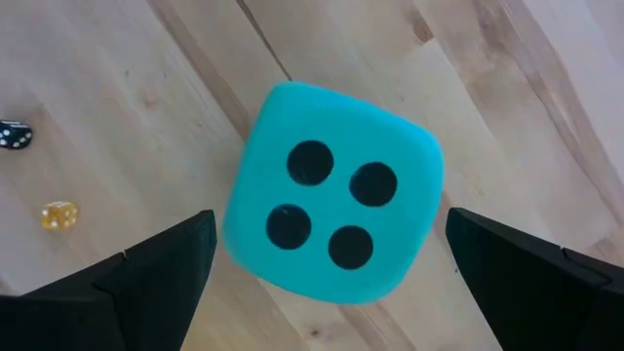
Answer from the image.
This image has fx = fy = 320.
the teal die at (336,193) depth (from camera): 11.9 centimetres.
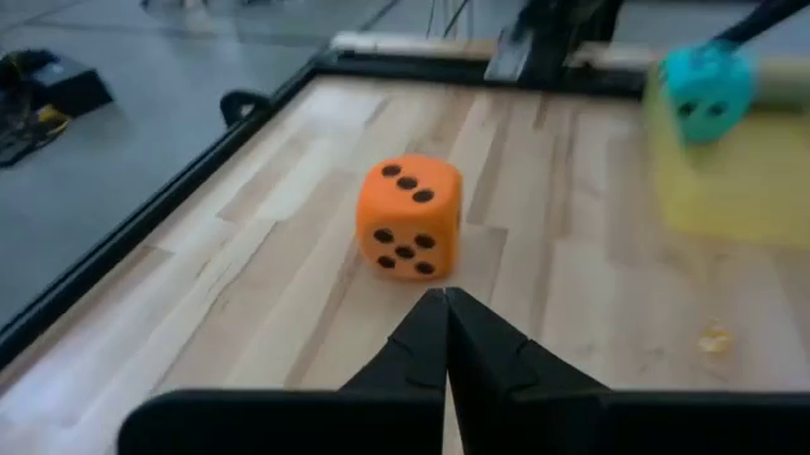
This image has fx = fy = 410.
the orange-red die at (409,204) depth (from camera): 31.3 centimetres.
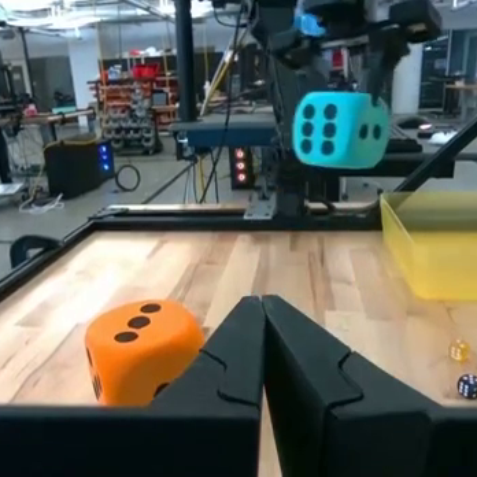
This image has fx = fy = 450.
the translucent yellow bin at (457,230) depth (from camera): 70.4 centimetres.
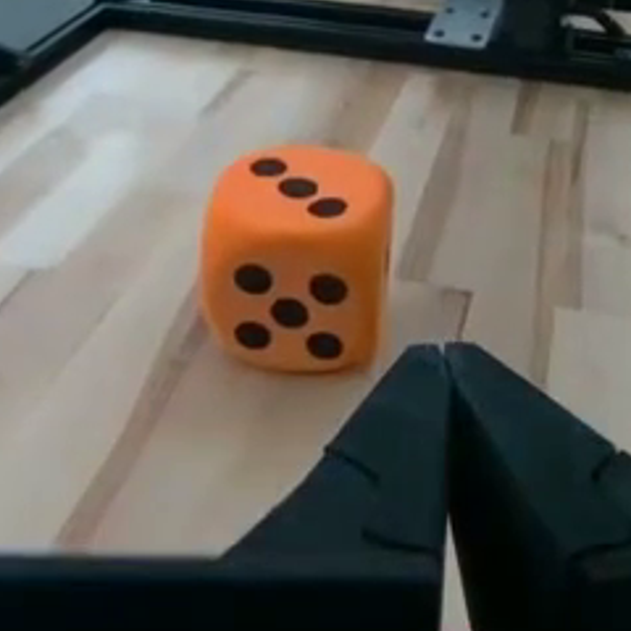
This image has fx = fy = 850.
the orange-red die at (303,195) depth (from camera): 37.9 centimetres.
